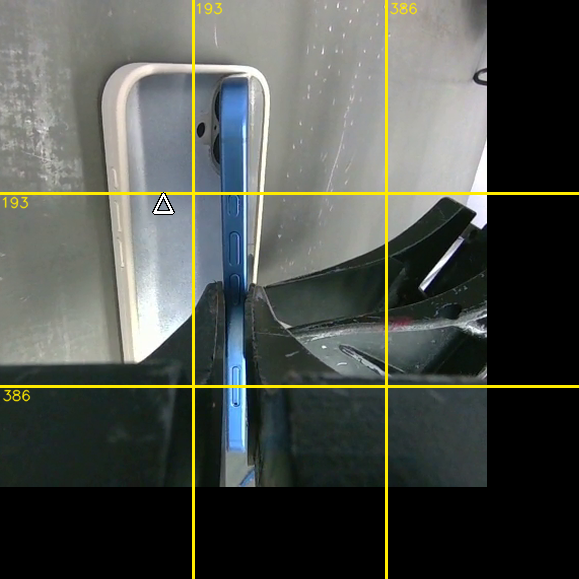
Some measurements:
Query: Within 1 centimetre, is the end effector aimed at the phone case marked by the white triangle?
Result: No.
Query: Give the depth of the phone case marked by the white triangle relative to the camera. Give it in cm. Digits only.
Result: 16.2
